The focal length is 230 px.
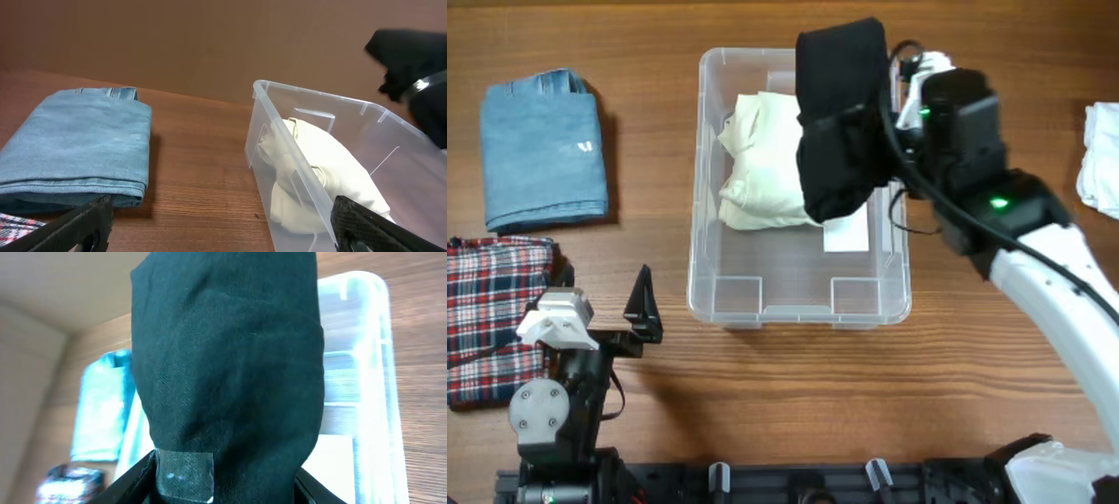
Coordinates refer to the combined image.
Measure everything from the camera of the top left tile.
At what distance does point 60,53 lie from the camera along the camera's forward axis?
20.66 inches

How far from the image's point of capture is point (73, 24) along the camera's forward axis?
1.634ft

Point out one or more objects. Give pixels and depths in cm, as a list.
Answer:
- plain brown wall (209,35): 53.4 cm

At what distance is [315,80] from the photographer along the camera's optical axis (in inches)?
24.36

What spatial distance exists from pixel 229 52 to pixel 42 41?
1.409ft

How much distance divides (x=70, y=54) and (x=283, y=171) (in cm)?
55.4

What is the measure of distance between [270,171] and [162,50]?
15.68 inches

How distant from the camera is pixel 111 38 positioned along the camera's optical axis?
0.519 metres

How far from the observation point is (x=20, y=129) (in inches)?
11.79

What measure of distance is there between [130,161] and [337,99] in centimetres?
37.8

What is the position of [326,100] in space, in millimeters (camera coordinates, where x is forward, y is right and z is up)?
(430, 194, 49)

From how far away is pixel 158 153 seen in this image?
38.4 cm

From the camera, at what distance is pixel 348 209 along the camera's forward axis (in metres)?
0.083

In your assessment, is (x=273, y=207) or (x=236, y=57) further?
(x=236, y=57)

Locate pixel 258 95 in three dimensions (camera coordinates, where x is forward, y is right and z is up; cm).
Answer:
(35.5, 5.3, 4.9)

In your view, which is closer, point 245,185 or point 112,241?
point 112,241

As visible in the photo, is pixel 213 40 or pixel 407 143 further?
pixel 213 40

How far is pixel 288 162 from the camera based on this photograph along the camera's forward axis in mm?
246
